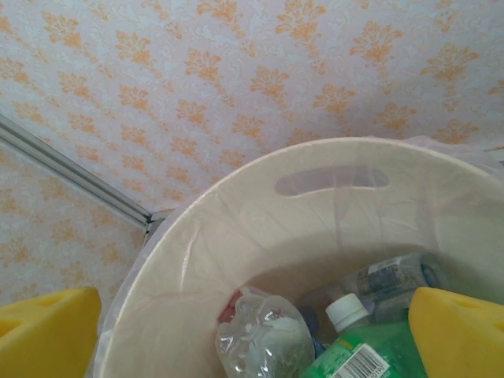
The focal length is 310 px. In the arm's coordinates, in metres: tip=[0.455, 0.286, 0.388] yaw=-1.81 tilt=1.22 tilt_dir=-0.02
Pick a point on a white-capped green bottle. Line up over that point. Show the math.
White-capped green bottle: at (362, 355)
Going straight down, the gripper lands at: (361, 363)
Error right in the picture ~ 0.002 m
Error up in the picture ~ 0.005 m
Picture right, in the arm's axes = (cos(yaw), sin(yaw)) = (cos(-1.81), sin(-1.81)) = (-0.237, -0.972)
Picture up, in the arm's axes = (-sin(yaw), cos(yaw)) = (0.972, -0.237)
Move = error right * picture right + error up * picture up = 0.002 * (-0.237, -0.972) + 0.005 * (0.972, -0.237) = (0.004, -0.003) m
New position = tip + move = (0.455, 0.286) + (0.004, -0.003) = (0.459, 0.283) m
Distance to move = sqrt(0.004**2 + (-0.003)**2) = 0.005 m
Lined up already (within 0.02 m)? 0.005 < 0.02, so yes
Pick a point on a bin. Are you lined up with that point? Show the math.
Bin: at (260, 228)
Going straight down, the gripper lands at: (361, 363)
Error right in the picture ~ -0.070 m
Error up in the picture ~ 0.117 m
Picture right, in the arm's axes = (cos(yaw), sin(yaw)) = (cos(-1.81), sin(-1.81)) = (-0.237, -0.972)
Picture up, in the arm's axes = (-sin(yaw), cos(yaw)) = (0.972, -0.237)
Move = error right * picture right + error up * picture up = -0.070 * (-0.237, -0.972) + 0.117 * (0.972, -0.237) = (0.130, 0.040) m
New position = tip + move = (0.455, 0.286) + (0.130, 0.040) = (0.585, 0.326) m
Distance to move = sqrt(0.130**2 + 0.040**2) = 0.136 m
Lined up (within 0.02 m)? 0.136 >= 0.02, so no
